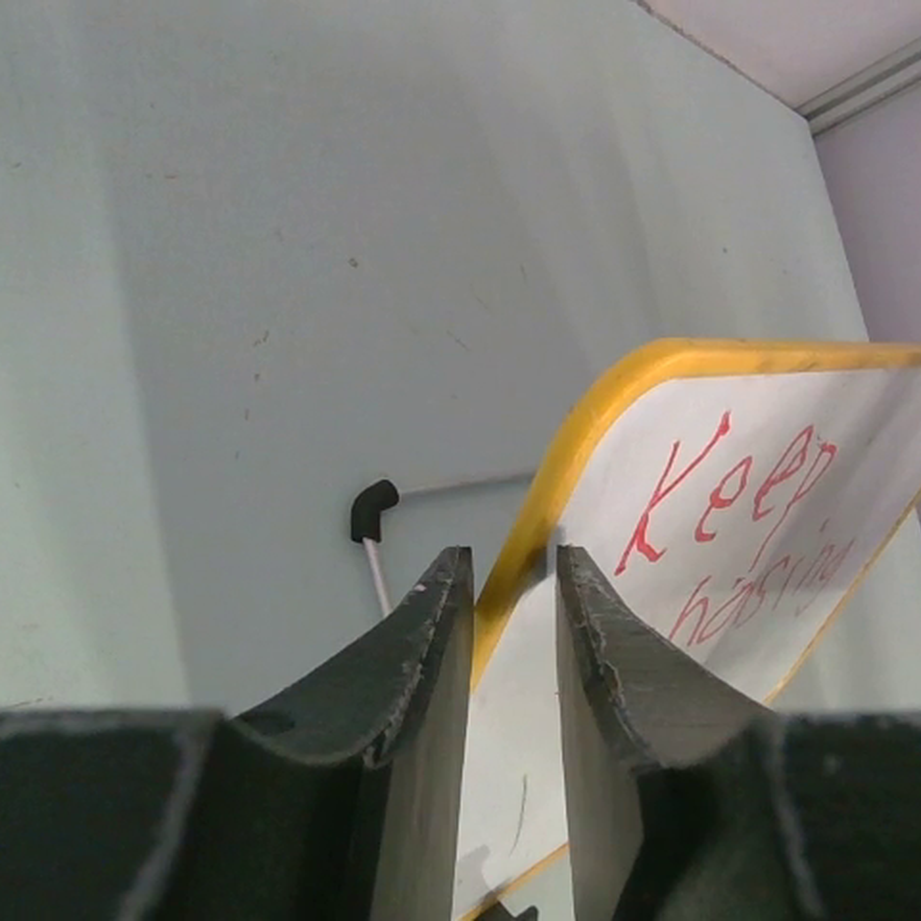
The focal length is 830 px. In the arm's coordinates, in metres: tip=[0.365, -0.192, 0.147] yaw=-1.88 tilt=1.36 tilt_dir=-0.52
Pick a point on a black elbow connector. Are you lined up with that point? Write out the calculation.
Black elbow connector: pixel (371, 511)
Spot straight below the gripper: (513, 567)
Offset right in the picture ≈ 0.062 m (as if seen from straight overhead; perspective puts the point's pixel left of the landing spot)
Offset up in the picture ≈ 0.062 m
Picture right, in the arm's axes = (cos(yaw), sin(yaw)) = (cos(-1.88), sin(-1.88)) = (-0.304, -0.953)
Picture up, in the arm's axes = (-sin(yaw), cos(yaw)) = (0.953, -0.304)
Move = offset right × picture right + offset up × picture up = 0.062 × (-0.304, -0.953) + 0.062 × (0.953, -0.304) = (0.040, -0.078) m
Target = tip + move = (0.365, -0.192) + (0.040, -0.078) = (0.405, -0.270) m
Distance to move = √(0.040² + (-0.078)²) = 0.088 m
Lined up (within 0.02 m)? 0.088 ≥ 0.02, so no
